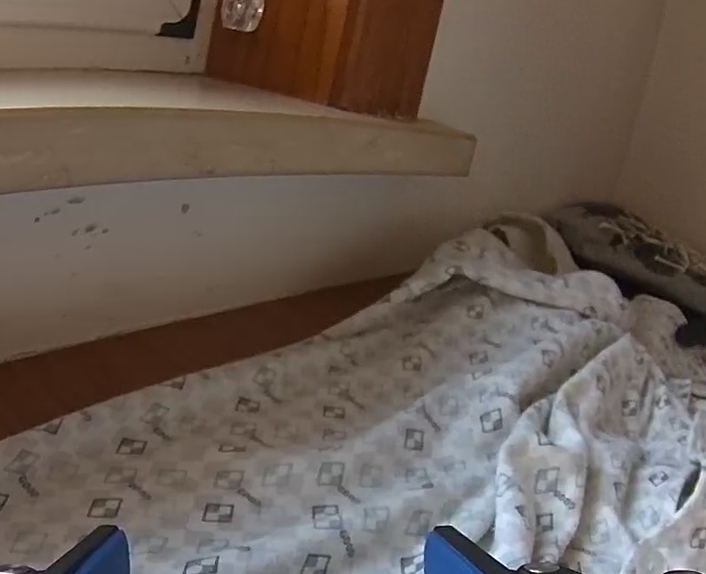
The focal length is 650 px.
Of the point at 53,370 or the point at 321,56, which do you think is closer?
the point at 53,370

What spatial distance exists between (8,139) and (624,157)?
828 millimetres

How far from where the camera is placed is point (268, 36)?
0.35 meters

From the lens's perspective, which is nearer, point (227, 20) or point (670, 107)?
point (227, 20)

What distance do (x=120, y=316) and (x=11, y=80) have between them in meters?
0.12

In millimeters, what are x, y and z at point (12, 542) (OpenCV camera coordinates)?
(-94, 69, 151)

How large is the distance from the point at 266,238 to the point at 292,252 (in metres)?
0.03

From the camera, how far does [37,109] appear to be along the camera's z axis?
0.18 metres

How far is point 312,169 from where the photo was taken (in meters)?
0.29

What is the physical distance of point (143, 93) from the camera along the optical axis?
0.25 m

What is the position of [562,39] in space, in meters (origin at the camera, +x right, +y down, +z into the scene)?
(0.202, -0.239, 0.569)

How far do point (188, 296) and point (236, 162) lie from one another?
3.39 inches

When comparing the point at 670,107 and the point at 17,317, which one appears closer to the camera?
the point at 17,317

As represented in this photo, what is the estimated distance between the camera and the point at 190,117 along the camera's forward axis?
0.754 feet

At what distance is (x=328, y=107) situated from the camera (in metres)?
0.33

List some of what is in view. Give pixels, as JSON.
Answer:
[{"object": "window sill", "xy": [87, 131]}, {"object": "white garment", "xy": [263, 446]}]

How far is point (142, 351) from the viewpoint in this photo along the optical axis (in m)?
0.28

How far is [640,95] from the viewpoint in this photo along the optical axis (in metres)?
0.81
